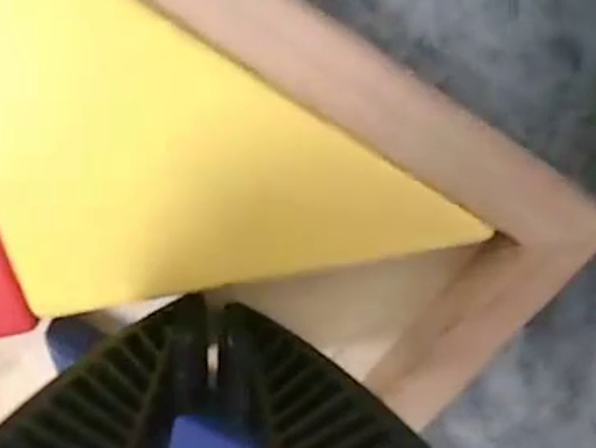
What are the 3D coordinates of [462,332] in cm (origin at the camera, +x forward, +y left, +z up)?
(11.7, -2.5, -1.7)

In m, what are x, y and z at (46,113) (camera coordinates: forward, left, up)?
(0.099, 0.034, 0.015)

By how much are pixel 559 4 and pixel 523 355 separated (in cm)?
5.9

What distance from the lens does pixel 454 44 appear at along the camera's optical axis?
10.5 centimetres

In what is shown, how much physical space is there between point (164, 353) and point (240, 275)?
0.053 ft

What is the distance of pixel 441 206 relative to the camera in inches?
4.16

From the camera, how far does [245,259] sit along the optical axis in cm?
11.0

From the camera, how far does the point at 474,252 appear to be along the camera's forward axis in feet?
0.40

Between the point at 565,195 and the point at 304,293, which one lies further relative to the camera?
the point at 304,293

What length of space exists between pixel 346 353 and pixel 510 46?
0.192 feet

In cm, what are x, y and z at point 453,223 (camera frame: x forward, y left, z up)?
(10.7, -2.2, 0.0)

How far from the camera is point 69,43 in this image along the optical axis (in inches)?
3.70

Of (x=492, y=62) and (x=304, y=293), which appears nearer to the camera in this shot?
(x=492, y=62)

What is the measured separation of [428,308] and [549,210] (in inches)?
1.13

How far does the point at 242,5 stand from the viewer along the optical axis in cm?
9.2

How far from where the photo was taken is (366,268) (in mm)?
124

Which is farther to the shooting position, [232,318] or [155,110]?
[232,318]

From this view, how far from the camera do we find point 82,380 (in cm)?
10.1

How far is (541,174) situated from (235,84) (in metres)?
0.04

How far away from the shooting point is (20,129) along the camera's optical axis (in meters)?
0.10
